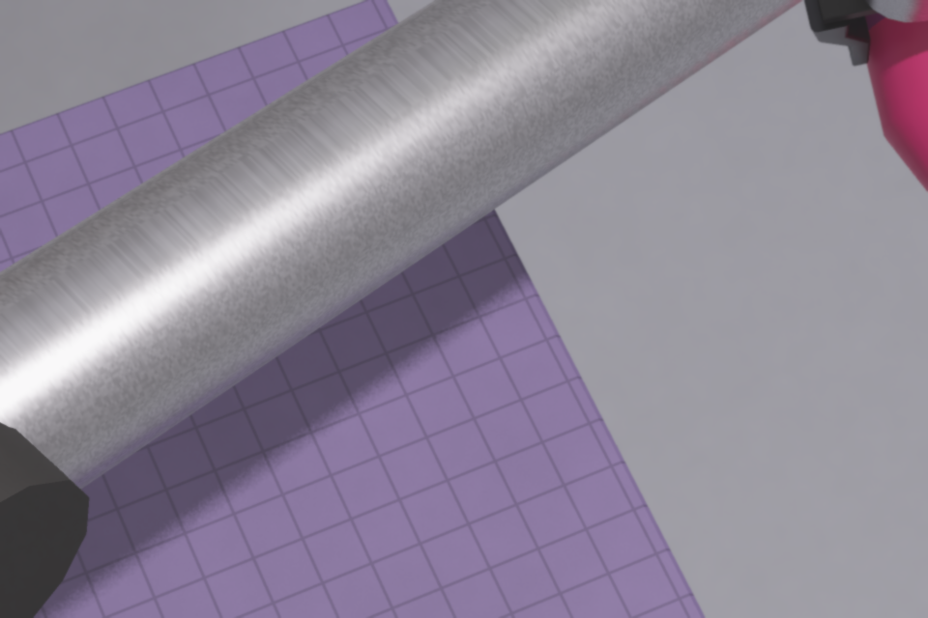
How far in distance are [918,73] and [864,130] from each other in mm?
1121

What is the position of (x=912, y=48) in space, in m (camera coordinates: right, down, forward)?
(0.163, -0.095, 1.058)

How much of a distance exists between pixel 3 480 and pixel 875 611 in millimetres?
1410

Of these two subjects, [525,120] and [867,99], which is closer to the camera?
[525,120]

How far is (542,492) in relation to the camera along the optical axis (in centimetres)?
110.2

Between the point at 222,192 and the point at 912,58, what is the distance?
0.43m

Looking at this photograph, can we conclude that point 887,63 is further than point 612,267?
No

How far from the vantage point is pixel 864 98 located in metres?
2.18

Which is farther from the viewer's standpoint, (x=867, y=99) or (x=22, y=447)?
(x=867, y=99)

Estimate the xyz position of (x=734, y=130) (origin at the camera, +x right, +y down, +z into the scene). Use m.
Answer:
(0.202, -0.133, 2.167)

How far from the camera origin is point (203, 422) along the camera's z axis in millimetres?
1117

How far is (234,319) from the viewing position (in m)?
0.69

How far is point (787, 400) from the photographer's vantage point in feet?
6.76

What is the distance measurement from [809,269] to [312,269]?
1.44 m

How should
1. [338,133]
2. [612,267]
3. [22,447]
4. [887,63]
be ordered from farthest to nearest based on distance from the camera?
[612,267], [887,63], [338,133], [22,447]

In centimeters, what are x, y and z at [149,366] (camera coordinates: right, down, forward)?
(-7.3, 1.3, 67.8)

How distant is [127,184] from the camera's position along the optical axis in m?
1.17

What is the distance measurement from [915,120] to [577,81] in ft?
1.14

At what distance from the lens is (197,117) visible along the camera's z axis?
118.2 centimetres

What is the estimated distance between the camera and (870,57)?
42.55 inches

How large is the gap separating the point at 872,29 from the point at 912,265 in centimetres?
105.4

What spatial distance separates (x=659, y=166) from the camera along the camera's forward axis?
2153mm

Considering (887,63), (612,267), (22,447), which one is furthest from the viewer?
(612,267)
